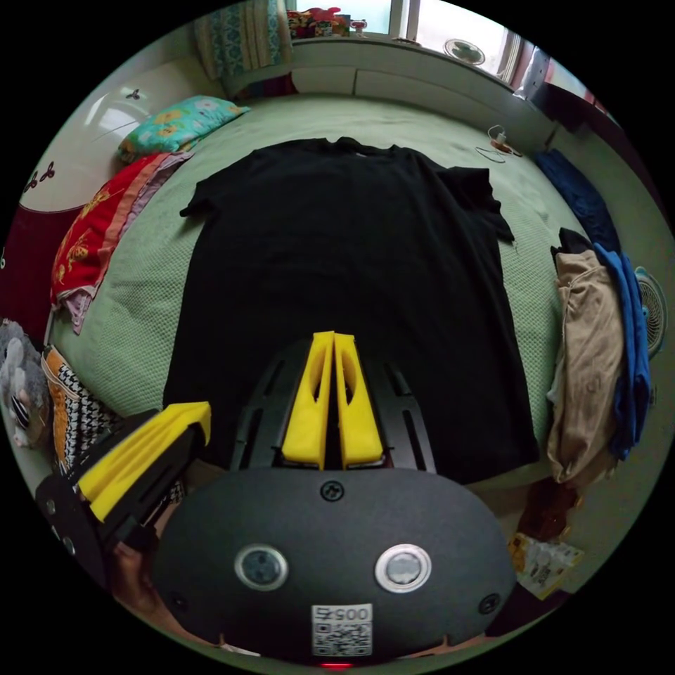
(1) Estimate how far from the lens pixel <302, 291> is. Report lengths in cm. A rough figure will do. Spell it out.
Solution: Twenty-five centimetres.
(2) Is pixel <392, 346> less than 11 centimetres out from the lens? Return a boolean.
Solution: False
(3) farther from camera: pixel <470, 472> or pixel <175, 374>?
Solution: Pixel <175, 374>.
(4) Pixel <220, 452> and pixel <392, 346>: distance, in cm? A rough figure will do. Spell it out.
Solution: Twenty-seven centimetres.
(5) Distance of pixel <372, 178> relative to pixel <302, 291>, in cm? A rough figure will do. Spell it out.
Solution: Twenty-seven centimetres.
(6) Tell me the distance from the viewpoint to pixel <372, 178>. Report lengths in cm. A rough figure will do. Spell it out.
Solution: Thirty centimetres.
